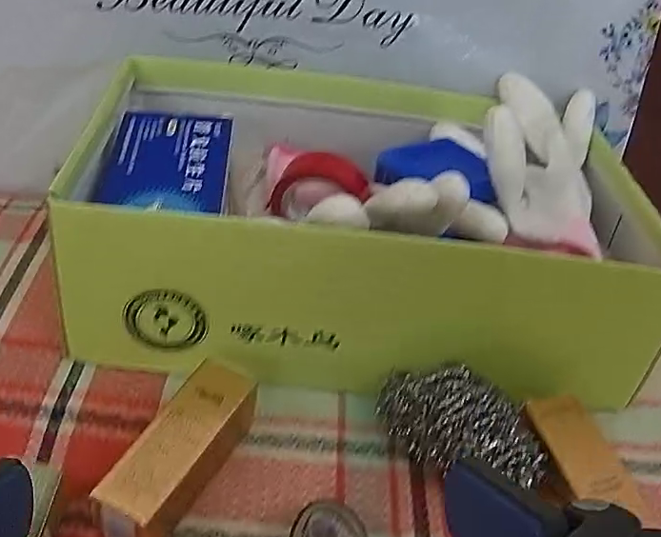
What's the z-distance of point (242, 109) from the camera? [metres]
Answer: 0.398
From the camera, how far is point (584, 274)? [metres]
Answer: 0.280
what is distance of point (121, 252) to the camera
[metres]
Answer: 0.268
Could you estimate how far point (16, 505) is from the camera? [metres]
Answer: 0.114
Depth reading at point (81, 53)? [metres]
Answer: 0.376
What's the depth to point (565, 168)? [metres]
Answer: 0.382
